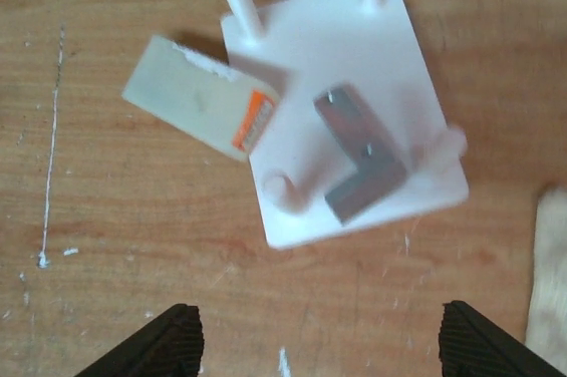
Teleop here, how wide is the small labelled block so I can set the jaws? roughly 4.7 centimetres
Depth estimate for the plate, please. roughly 24.1 centimetres
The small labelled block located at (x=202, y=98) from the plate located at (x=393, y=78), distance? roughly 11.7 centimetres
